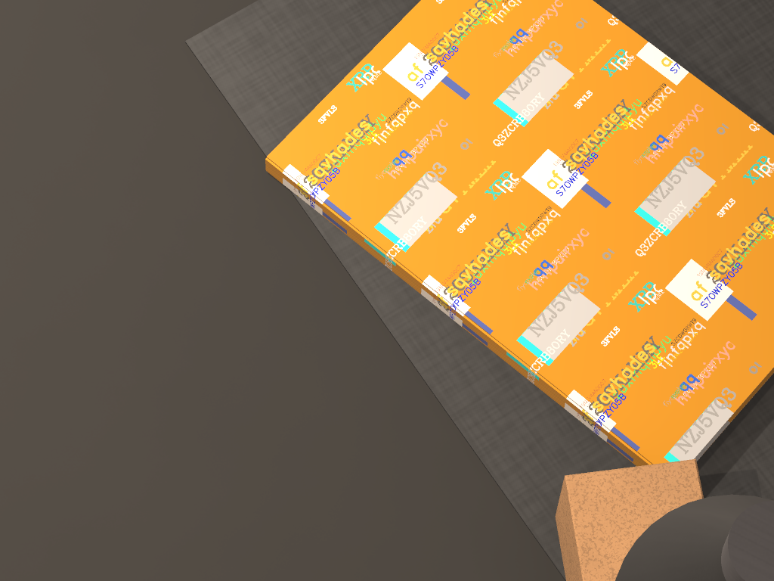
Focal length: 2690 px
How far is point (295, 266) from me, looking through this camera, in m? No need to be exact.
=> 1.2 metres
How far is point (448, 117) from me, looking through this camera, in m? No need to be exact.
=> 1.2 metres
How far is point (515, 250) from me, looking through this camera, in m? No need to be exact.
=> 1.2 metres
How far is point (589, 152) from me, looking through this camera, in m? No need to be exact.
=> 1.2 metres
How far is point (202, 46) from me, looking through this camera, in m? No need to be exact.
=> 1.2 metres
